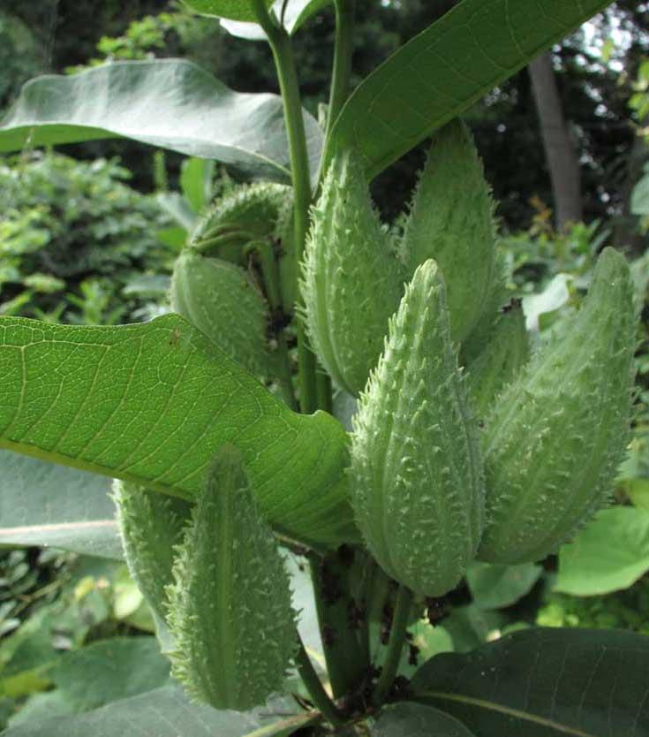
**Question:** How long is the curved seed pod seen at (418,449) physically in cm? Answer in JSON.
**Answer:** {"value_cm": 9.5}

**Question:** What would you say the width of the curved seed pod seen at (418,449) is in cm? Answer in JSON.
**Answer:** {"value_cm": 3.8}

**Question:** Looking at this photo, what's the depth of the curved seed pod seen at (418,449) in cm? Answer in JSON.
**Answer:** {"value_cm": 35.1}

